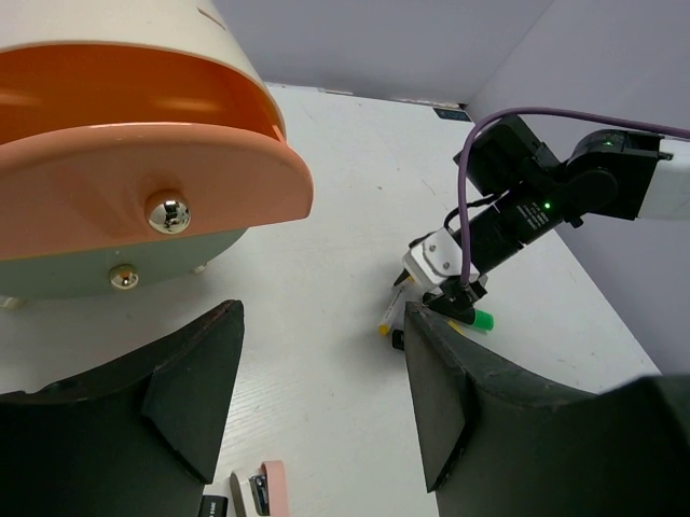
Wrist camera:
Is the distance from the camera to the metal knob at (170, 214) smaller than the distance from the camera to the spot at (389, 363)? yes
Is the distance from the camera to the spot at (570, 41) smaller than the distance from the camera to the spot at (457, 369)? no
Is the distance from the camera to the spot at (633, 257) smaller than the distance from the camera to the spot at (543, 379)? no
Is the distance from the camera to the spot at (392, 123) smaller than the distance from the camera to the spot at (142, 443)? no
Give an estimate of the distance between the spot at (633, 257) and the metal knob at (170, 214). In centimeters, please. 83.8 cm
What's the length of the vector from the spot at (389, 363) to the spot at (142, 443)? In centimeters, please. 42.6 cm
